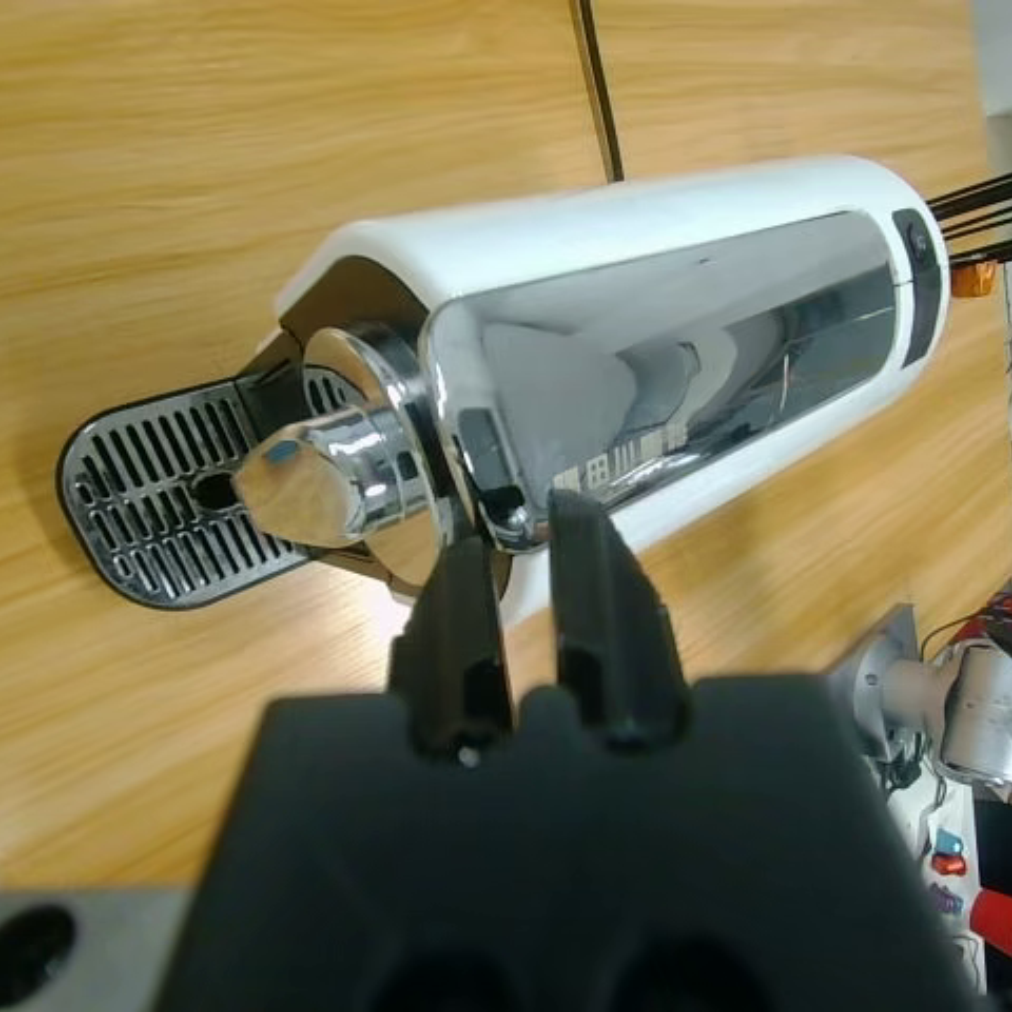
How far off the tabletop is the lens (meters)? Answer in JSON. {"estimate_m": 0.316}
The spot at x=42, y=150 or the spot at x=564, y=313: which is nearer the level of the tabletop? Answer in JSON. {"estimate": "spot at x=42, y=150"}
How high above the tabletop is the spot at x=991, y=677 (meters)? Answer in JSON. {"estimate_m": 0.127}
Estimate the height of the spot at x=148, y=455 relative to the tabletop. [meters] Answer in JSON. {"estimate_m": 0.025}
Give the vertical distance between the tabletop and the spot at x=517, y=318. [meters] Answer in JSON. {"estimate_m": 0.204}
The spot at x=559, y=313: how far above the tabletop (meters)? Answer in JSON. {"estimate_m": 0.205}
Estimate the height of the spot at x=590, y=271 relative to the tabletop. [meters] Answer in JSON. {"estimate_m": 0.205}
